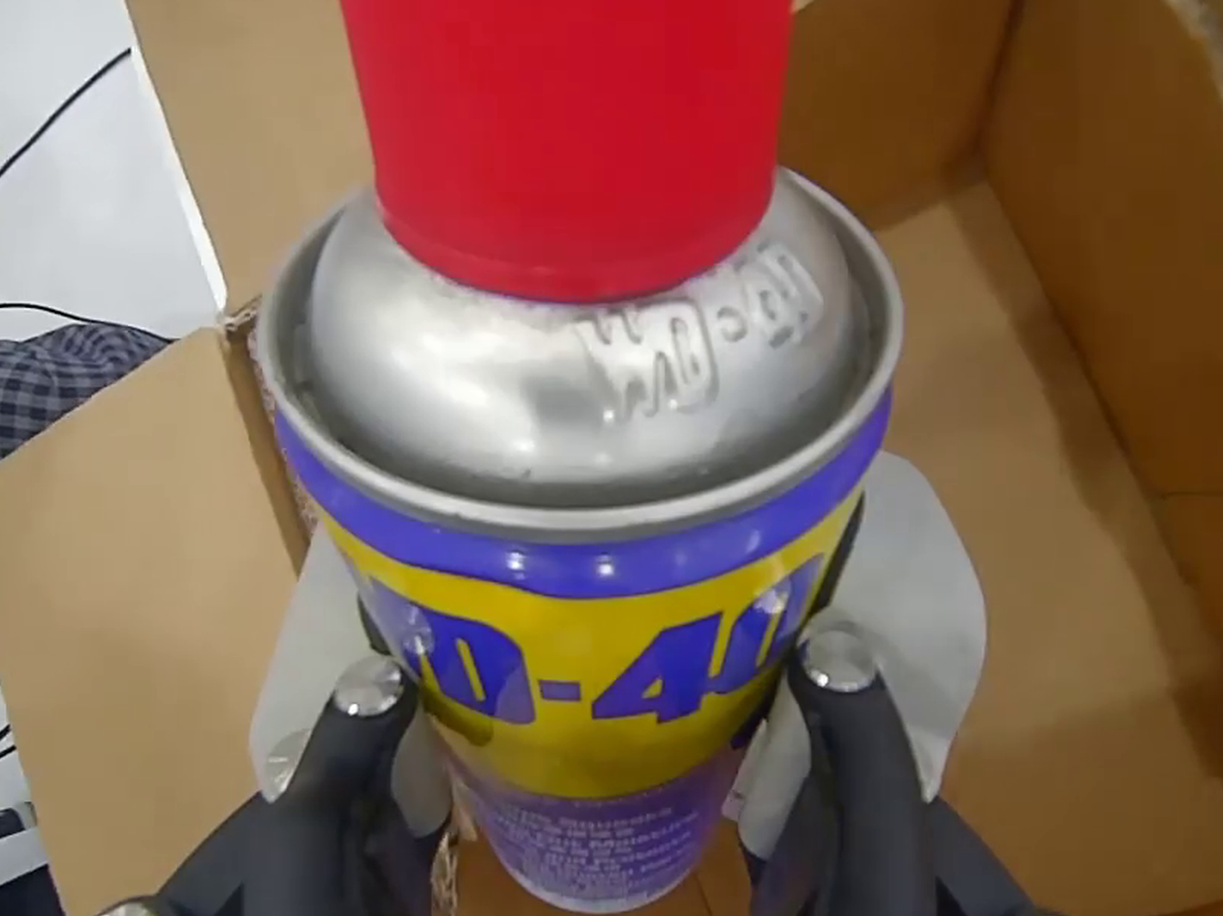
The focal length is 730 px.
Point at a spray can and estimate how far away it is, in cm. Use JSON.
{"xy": [583, 369], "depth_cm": 6.1}
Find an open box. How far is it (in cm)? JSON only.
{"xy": [1190, 261], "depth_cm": 16.0}
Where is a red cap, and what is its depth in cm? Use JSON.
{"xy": [557, 19], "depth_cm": 4.6}
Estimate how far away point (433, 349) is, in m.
0.063
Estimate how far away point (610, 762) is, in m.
0.090
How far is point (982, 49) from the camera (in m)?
0.196
